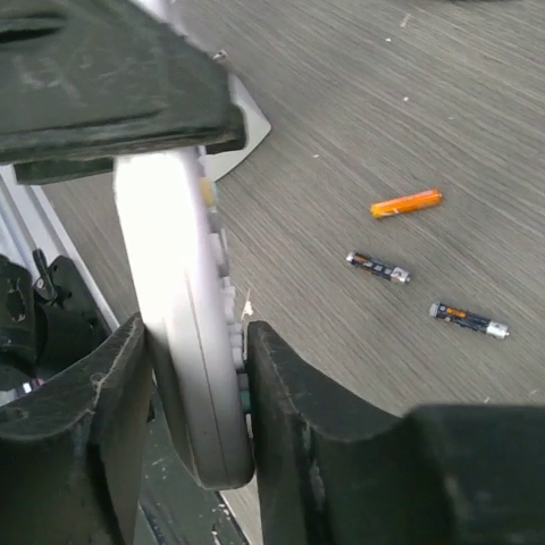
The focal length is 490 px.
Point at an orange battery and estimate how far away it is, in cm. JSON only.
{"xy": [425, 199], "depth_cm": 31.3}
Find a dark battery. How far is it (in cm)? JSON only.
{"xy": [445, 312], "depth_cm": 28.9}
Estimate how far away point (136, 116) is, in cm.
9.8
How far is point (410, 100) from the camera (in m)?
0.35
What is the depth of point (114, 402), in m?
0.09
